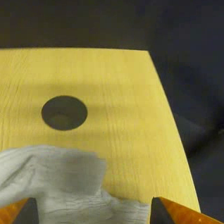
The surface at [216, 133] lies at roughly 0.434 meters from the camera.
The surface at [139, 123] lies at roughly 0.213 meters from the camera.
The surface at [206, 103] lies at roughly 0.399 meters from the camera.
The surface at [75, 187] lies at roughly 0.170 meters from the camera.
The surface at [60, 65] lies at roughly 0.255 meters from the camera.
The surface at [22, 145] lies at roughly 0.182 meters from the camera.
